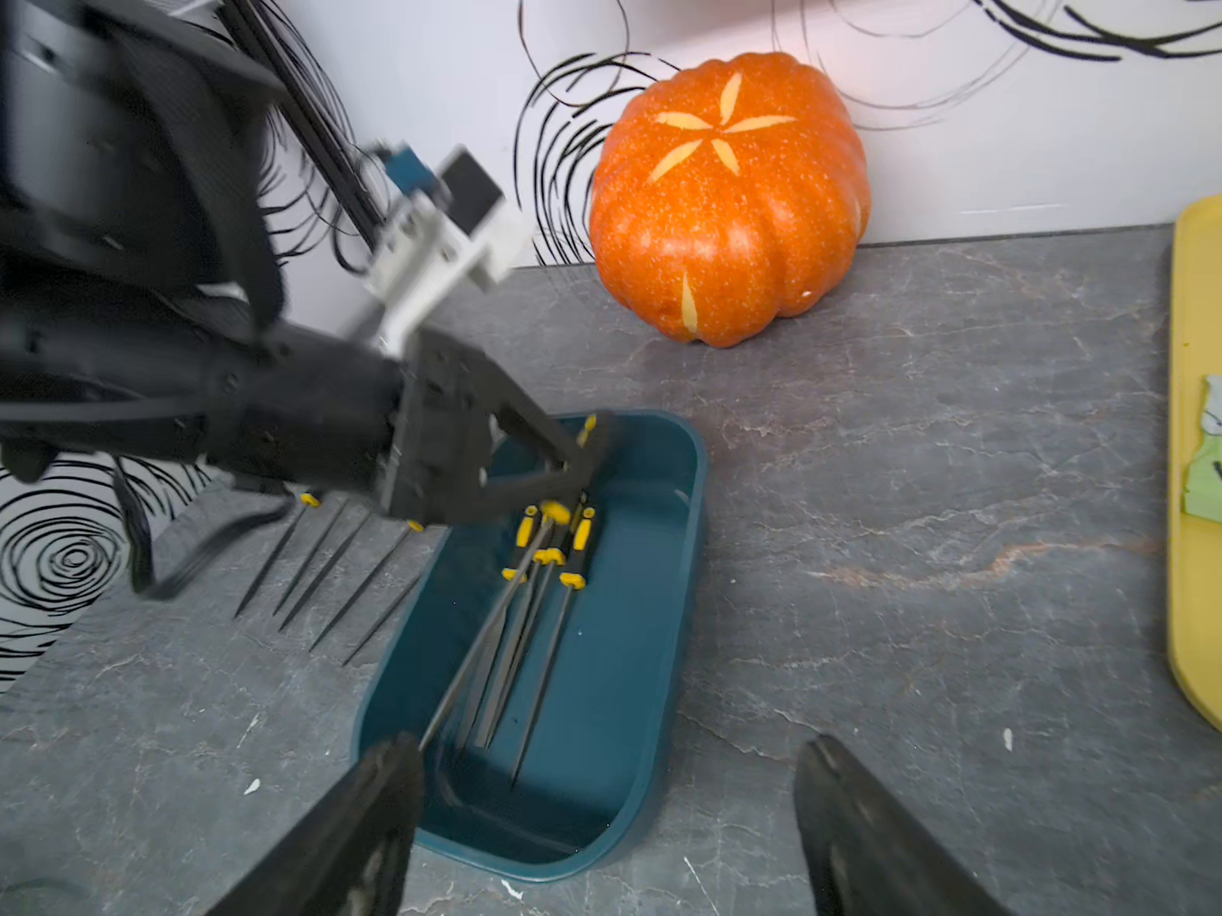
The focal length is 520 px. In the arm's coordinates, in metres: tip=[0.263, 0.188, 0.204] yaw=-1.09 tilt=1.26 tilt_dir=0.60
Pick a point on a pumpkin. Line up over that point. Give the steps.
Pumpkin: at (733, 186)
Going straight down, the gripper lands at: (764, 909)
Gap right in the picture ≈ 0.068 m, after correcting for the viewing angle (in raw pixels, the point is left of the landing spot)
Gap up in the picture ≈ 0.365 m
Picture right, in the arm's axes = (cos(yaw), sin(yaw)) = (cos(-1.09), sin(-1.09)) = (0.462, -0.887)
Picture up, in the arm's axes = (-sin(yaw), cos(yaw)) = (0.887, 0.462)
Move = gap right * picture right + gap up * picture up = 0.068 * (0.462, -0.887) + 0.365 * (0.887, 0.462) = (0.355, 0.108) m
Goal = tip + move = (0.263, 0.188) + (0.355, 0.108) = (0.618, 0.296) m
Length of the move = sqrt(0.355^2 + 0.108^2) = 0.371 m
Lined up before the move (within 0.02 m)? 0.371 >= 0.02, so no
